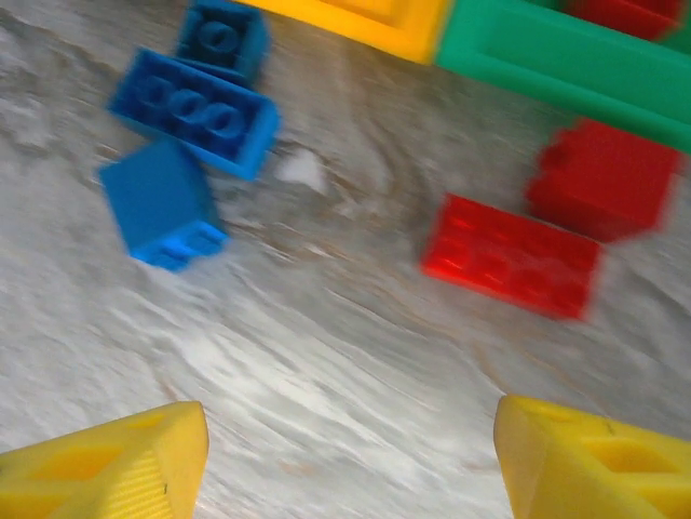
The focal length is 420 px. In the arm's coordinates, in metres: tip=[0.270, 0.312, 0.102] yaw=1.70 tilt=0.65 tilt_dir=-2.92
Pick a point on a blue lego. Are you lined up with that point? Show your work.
Blue lego: at (227, 123)
Going straight down, the gripper lands at: (365, 385)
Error right in the picture ≈ -0.054 m
Error up in the picture ≈ 0.108 m
Picture right, in the arm's axes = (cos(yaw), sin(yaw)) = (cos(1.70), sin(1.70)) = (-0.129, 0.992)
Picture up, in the arm's axes = (-sin(yaw), cos(yaw)) = (-0.992, -0.129)
Move = error right * picture right + error up * picture up = -0.054 * (-0.129, 0.992) + 0.108 * (-0.992, -0.129) = (-0.100, -0.068) m
New position = tip + move = (0.270, 0.312) + (-0.100, -0.068) = (0.170, 0.244) m
Length of the move = sqrt((-0.100)^2 + (-0.068)^2) = 0.121 m
Lined up (within 0.02 m)? 0.121 >= 0.02, so no
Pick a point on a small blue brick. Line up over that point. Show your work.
Small blue brick: at (157, 189)
Going straight down, the gripper lands at: (365, 385)
Error right in the picture ≈ -0.076 m
Error up in the picture ≈ 0.076 m
Picture right, in the arm's axes = (cos(yaw), sin(yaw)) = (cos(1.70), sin(1.70)) = (-0.129, 0.992)
Picture up, in the arm's axes = (-sin(yaw), cos(yaw)) = (-0.992, -0.129)
Move = error right * picture right + error up * picture up = -0.076 * (-0.129, 0.992) + 0.076 * (-0.992, -0.129) = (-0.066, -0.085) m
New position = tip + move = (0.270, 0.312) + (-0.066, -0.085) = (0.204, 0.227) m
Length of the move = sqrt((-0.066)^2 + (-0.085)^2) = 0.108 m
Lined up to begin with (within 0.02 m)? 0.108 >= 0.02, so no
